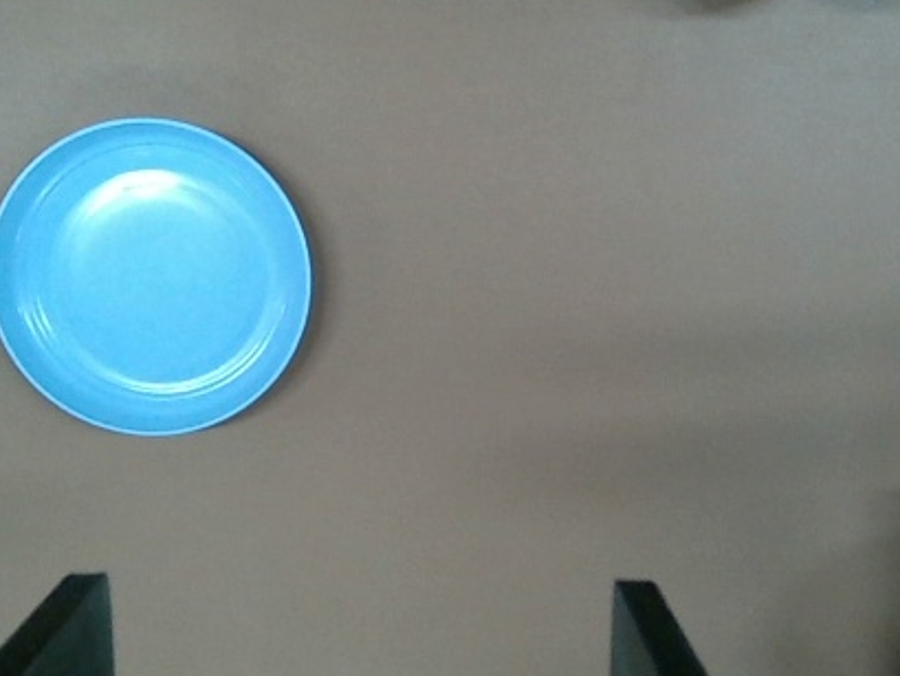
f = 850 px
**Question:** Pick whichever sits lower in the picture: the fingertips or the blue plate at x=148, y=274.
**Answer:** The fingertips.

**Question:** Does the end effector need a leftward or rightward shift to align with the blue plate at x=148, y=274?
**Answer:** Left.

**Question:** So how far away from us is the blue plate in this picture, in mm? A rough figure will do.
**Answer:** 542 mm.

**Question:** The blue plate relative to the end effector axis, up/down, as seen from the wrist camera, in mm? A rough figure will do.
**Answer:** 25 mm up.

